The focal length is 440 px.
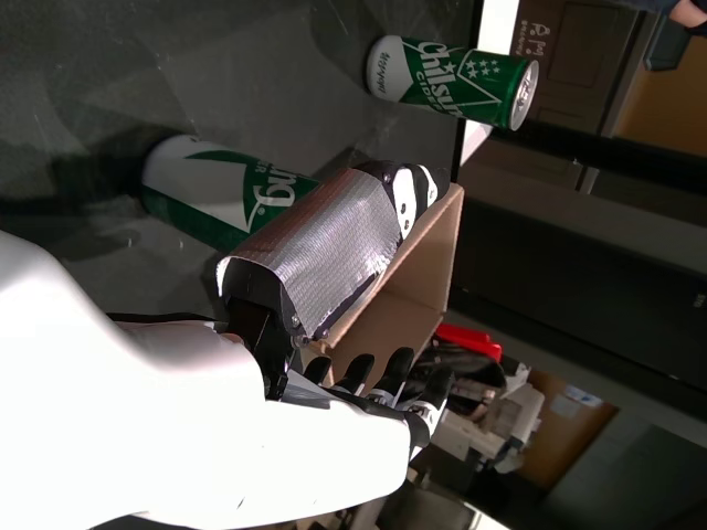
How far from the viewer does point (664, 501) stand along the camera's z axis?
9.353 ft

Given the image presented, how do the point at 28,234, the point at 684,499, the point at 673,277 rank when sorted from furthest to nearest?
the point at 684,499
the point at 673,277
the point at 28,234

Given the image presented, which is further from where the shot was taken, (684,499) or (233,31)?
(684,499)

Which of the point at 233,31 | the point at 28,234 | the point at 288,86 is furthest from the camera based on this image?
the point at 288,86

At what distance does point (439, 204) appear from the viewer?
15.11 inches

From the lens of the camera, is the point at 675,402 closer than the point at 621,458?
Yes

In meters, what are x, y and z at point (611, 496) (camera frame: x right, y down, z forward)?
(1.852, 1.665, 3.121)

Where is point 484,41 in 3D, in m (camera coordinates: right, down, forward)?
(0.165, -0.294, 0.558)

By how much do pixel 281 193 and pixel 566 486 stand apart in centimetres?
398.0

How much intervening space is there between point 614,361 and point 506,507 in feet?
6.311

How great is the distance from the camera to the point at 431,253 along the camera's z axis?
47.6cm

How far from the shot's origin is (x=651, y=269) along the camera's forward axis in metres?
2.185

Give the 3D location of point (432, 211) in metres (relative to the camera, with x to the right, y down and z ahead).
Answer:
(0.066, -0.049, 0.378)

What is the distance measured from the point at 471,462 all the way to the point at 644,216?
7.804 ft

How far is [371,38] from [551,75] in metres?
1.580

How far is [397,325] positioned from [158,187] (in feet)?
1.178

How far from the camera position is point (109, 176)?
212 millimetres

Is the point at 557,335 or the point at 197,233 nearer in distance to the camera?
the point at 197,233

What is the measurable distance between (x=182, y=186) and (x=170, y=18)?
82 mm

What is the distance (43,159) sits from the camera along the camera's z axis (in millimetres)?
185

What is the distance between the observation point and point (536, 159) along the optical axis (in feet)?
6.084

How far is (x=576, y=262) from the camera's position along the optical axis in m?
2.333

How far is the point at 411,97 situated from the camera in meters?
0.356
